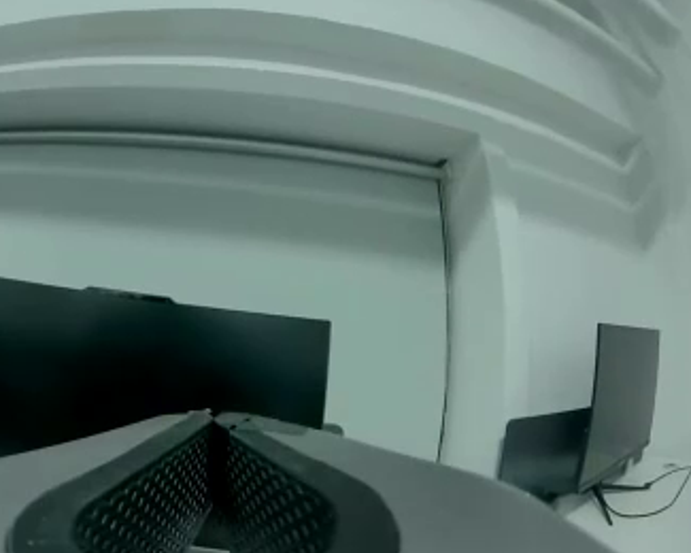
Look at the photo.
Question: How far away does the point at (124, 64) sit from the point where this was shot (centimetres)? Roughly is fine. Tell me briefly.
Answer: The distance between the lens and the point at (124, 64) is 63 centimetres.

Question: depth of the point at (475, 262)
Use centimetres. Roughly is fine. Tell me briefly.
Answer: Along the camera's viewing axis, the point at (475, 262) is 100 centimetres out.

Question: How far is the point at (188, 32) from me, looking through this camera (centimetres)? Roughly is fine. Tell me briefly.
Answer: The point at (188, 32) appears at a camera distance of 69 centimetres.

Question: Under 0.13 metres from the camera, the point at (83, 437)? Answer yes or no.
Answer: no

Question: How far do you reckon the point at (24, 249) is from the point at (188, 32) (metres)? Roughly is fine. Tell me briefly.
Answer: The distance of the point at (24, 249) from the point at (188, 32) is about 0.83 metres.

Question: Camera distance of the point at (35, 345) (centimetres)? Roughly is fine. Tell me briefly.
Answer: In this image, the depth of the point at (35, 345) is roughly 27 centimetres.

